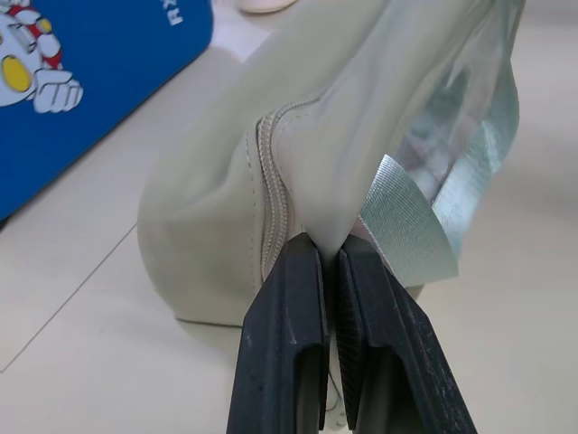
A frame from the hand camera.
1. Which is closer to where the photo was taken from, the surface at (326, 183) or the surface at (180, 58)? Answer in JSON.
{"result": "surface at (326, 183)"}
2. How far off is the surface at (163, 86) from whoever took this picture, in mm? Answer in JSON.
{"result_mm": 409}
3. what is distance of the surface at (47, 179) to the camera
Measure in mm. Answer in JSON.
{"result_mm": 325}
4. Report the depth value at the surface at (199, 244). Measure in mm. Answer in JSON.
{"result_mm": 107}
